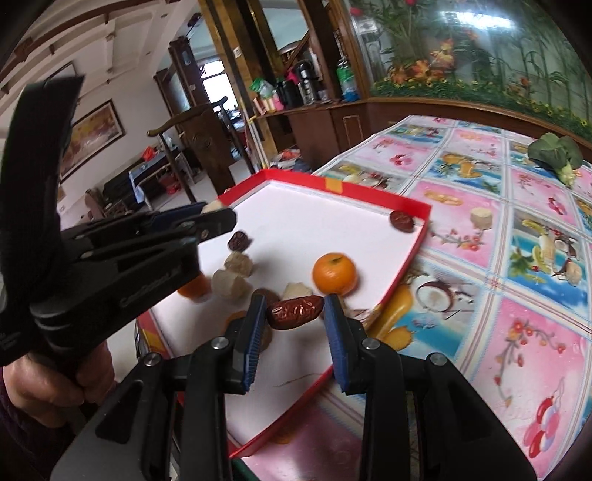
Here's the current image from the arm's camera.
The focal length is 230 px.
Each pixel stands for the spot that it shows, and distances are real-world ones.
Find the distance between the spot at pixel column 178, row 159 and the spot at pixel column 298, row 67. 260.3 cm
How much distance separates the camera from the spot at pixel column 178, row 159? 319.1 cm
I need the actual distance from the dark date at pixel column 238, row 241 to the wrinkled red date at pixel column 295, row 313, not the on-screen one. 14.6 cm
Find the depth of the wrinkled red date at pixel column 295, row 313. 11.4 cm
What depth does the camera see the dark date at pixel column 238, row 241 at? 24.2 cm
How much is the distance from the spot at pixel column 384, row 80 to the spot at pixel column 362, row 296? 147.7 cm
